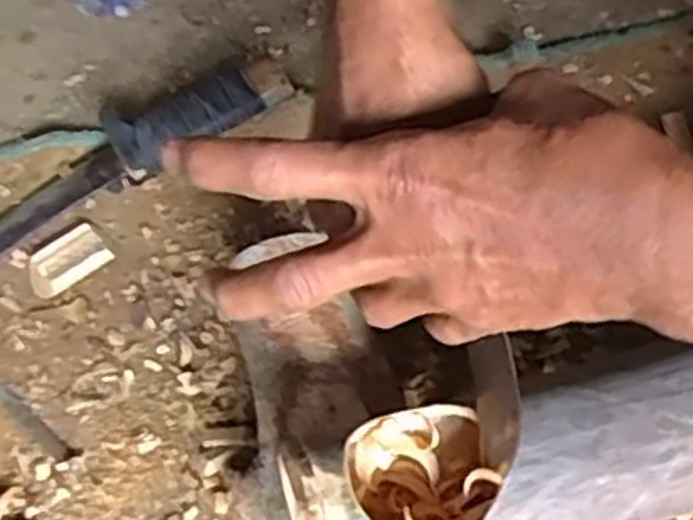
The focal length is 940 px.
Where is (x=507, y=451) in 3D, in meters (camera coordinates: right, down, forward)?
(0.067, 0.079, 0.396)

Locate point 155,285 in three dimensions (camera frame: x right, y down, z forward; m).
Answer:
(-0.119, 0.015, 0.589)

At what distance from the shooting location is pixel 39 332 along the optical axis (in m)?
0.58

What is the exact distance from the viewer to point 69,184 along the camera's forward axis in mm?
611

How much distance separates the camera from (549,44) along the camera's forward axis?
66.5 centimetres

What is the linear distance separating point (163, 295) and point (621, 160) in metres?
0.36

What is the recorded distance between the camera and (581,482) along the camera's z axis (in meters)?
0.40

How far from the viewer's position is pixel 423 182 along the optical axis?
1.042ft

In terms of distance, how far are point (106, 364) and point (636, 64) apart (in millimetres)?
407

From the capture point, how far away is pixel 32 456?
533 mm

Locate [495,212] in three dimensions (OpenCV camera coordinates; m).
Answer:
(0.049, -0.016, 0.310)

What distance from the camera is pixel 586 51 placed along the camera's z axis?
0.66m

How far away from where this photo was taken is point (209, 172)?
0.34 metres

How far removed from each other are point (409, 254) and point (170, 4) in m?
0.48

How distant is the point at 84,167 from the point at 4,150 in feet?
0.21

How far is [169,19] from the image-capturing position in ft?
2.35
